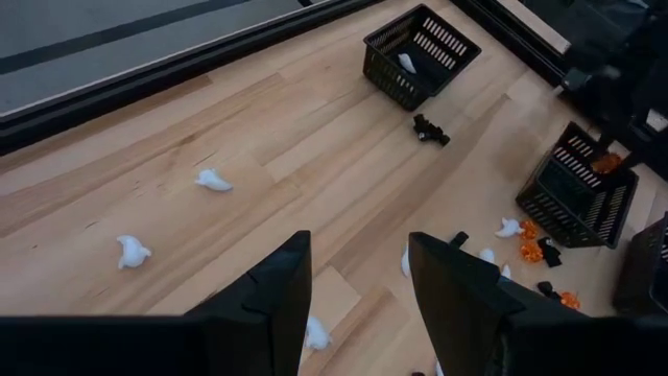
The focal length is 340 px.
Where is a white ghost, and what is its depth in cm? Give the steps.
Location: (136, 252)
Endpoints: (133, 237), (134, 266)
Apparent size = √((134 − 133)² + (266 − 237)²) = 29 px
Physical size ≈ 2.4 cm
Distance from the camera = focal length × physical size ÷ apparent size = 340 × 2.4 ÷ 29 = 28.1 cm
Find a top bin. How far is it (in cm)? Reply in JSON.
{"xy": [419, 36], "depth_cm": 50.9}
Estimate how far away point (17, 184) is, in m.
0.27
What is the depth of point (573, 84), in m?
0.57
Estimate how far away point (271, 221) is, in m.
0.32
